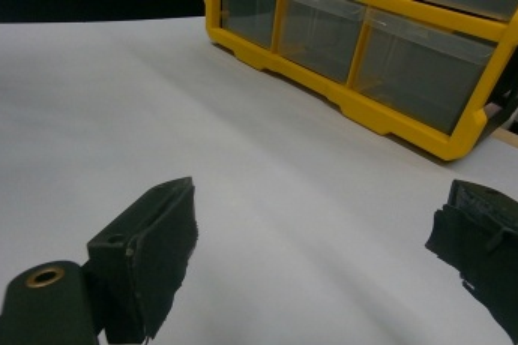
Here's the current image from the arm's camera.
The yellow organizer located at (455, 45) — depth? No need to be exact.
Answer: About 10 in.
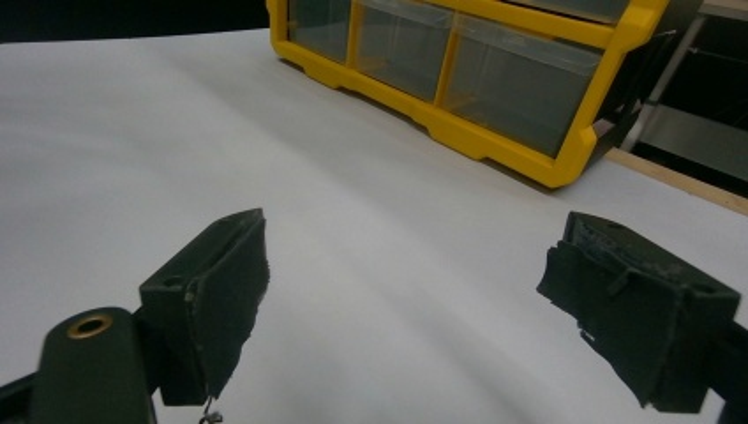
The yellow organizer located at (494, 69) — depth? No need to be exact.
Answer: About 12 in.
